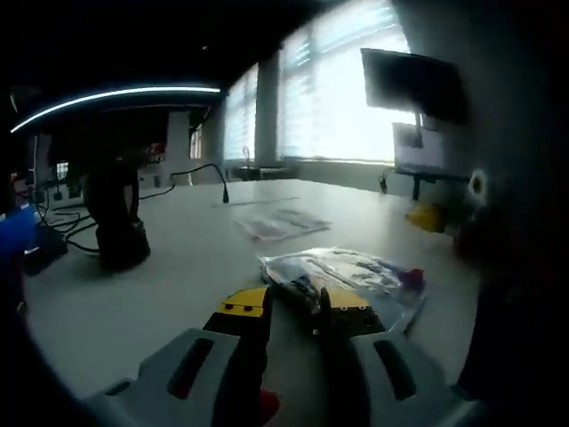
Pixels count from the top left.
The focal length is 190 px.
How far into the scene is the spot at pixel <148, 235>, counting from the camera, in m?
approximately 0.287m

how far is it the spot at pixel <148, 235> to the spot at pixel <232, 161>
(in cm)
approximately 362.6cm

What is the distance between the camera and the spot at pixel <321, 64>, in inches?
approximately 62.4in

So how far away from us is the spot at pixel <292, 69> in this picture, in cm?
approximately 195.1cm

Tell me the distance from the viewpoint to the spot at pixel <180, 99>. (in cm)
approximately 343.1cm

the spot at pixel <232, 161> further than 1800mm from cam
yes

